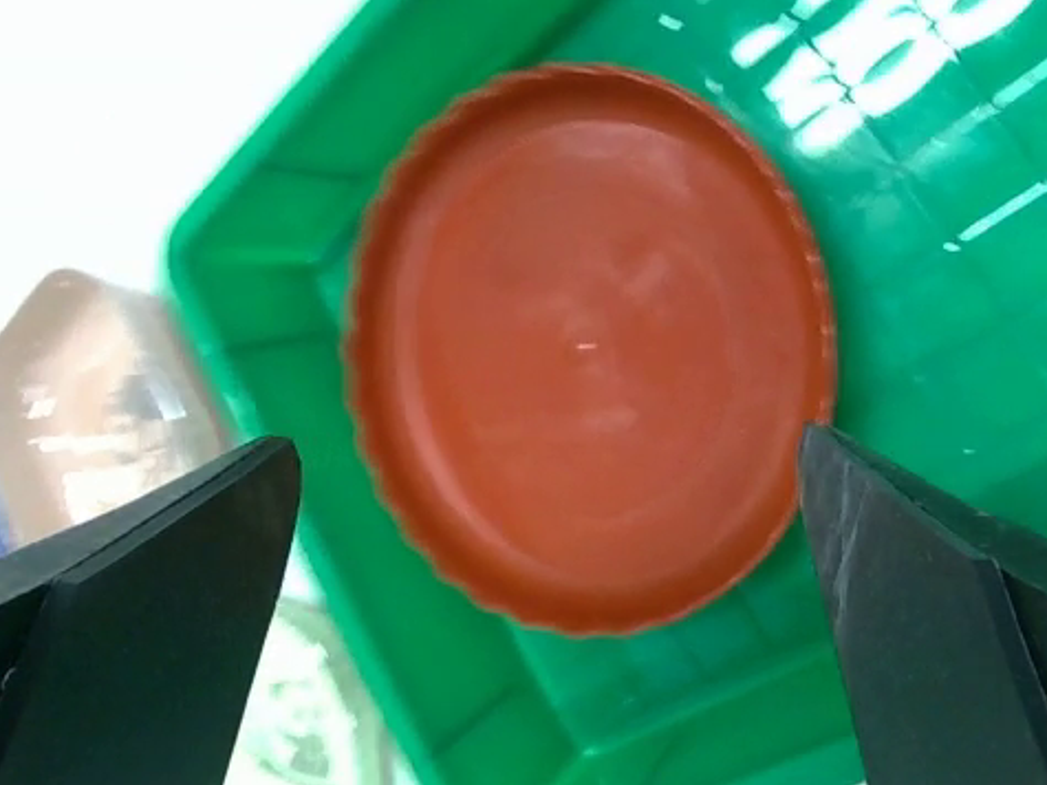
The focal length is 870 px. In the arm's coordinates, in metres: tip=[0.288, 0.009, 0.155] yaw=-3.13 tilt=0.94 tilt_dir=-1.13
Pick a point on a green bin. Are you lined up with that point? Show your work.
Green bin: pixel (986, 20)
Spot straight below the gripper: (768, 385)
Error right in the image ≈ 0.058 m
Error up in the image ≈ 0.096 m
Image right, in the arm's axes = (cos(yaw), sin(yaw)) = (cos(-3.13), sin(-3.13)) = (-1.000, -0.012)
Image up, in the arm's axes = (-sin(yaw), cos(yaw)) = (0.012, -1.000)
Move = error right × image right + error up × image up = 0.058 × (-1.000, -0.012) + 0.096 × (0.012, -1.000) = (-0.057, -0.097) m
Goal = tip + move = (0.288, 0.009) + (-0.057, -0.097) = (0.231, -0.088) m
Distance to move = √((-0.057)² + (-0.097)²) = 0.113 m
Lined up (within 0.02 m)? 0.113 ≥ 0.02, so no
